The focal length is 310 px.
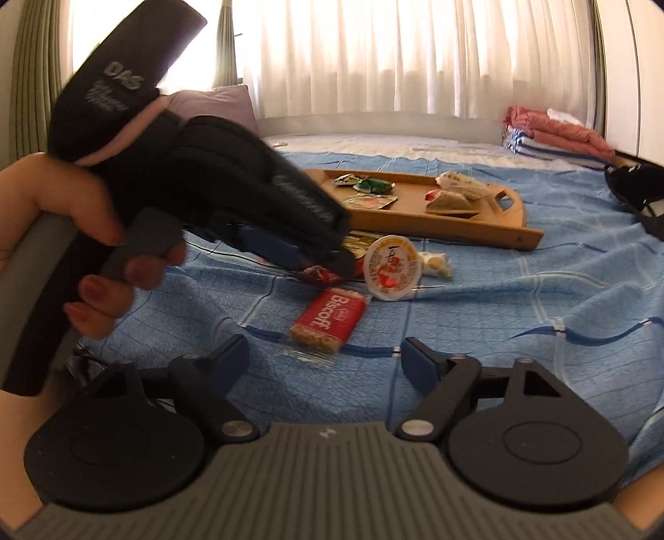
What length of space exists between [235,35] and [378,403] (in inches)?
90.66

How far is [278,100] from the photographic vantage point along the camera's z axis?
1731 millimetres

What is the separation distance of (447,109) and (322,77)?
0.75 meters

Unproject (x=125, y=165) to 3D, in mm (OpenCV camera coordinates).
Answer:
(-70, -34, 86)

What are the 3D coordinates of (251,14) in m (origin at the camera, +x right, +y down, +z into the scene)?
(-0.505, -1.631, 1.480)

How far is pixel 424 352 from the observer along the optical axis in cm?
10.8

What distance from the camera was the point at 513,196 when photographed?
15.18 inches

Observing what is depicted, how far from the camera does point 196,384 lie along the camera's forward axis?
7.3cm

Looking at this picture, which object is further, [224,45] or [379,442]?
[224,45]

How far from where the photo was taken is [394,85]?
1505 millimetres

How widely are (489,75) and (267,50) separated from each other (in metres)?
1.34

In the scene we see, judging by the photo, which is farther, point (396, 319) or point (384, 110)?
point (384, 110)

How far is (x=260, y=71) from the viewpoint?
1.66 m

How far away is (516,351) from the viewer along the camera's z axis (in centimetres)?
13.9

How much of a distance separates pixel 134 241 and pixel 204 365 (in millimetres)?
57

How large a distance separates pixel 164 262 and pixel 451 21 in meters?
1.86

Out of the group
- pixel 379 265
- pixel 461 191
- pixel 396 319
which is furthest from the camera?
pixel 461 191

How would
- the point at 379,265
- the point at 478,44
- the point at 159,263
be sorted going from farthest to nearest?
the point at 478,44, the point at 379,265, the point at 159,263

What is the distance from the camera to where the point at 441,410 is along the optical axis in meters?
0.06

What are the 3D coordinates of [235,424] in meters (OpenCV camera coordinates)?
(-0.020, 0.034, 0.058)

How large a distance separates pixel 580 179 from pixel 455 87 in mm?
1000

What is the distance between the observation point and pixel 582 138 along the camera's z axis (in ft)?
3.22

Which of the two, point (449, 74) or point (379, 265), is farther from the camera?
point (449, 74)
